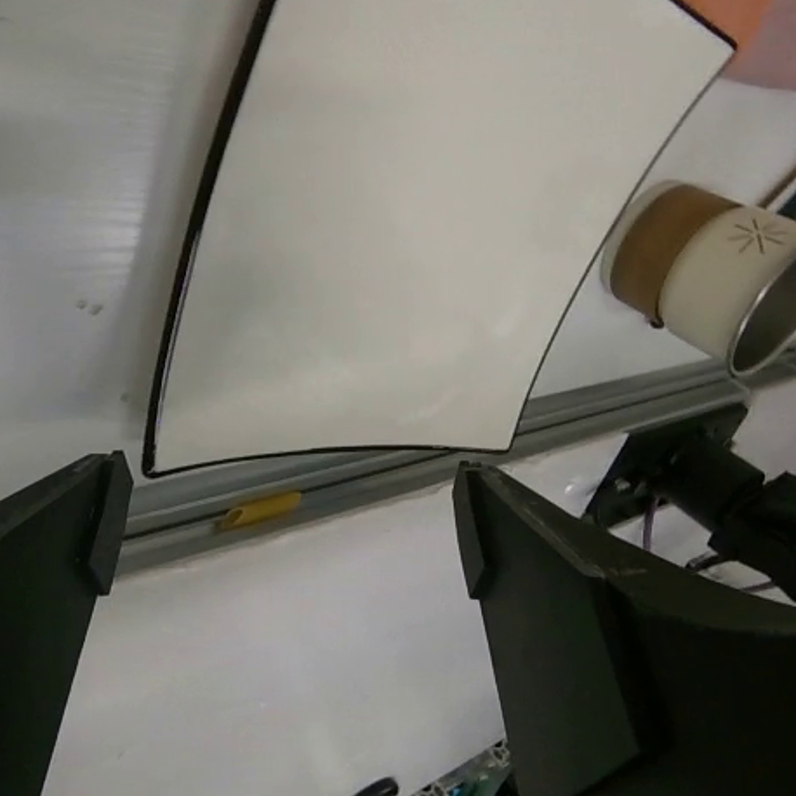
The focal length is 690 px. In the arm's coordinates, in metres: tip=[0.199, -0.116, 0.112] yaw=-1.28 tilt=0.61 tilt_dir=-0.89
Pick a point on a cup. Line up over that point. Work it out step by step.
Cup: at (722, 270)
Where the gripper would land: (121, 278)
Error right in the picture ≈ 0.258 m
Error up in the picture ≈ -0.041 m
Picture right, in the arm's axes = (cos(yaw), sin(yaw)) = (cos(-1.28), sin(-1.28)) = (0.287, -0.958)
Picture up, in the arm's axes = (-sin(yaw), cos(yaw)) = (0.958, 0.287)
Move = error right × picture right + error up × picture up = 0.258 × (0.287, -0.958) + (-0.041) × (0.958, 0.287) = (0.035, -0.259) m
Target = tip + move = (0.199, -0.116) + (0.035, -0.259) = (0.234, -0.375) m
Distance to move = √(0.035² + (-0.259)²) = 0.261 m
Lined up already (within 0.02 m)? 0.261 ≥ 0.02, so no
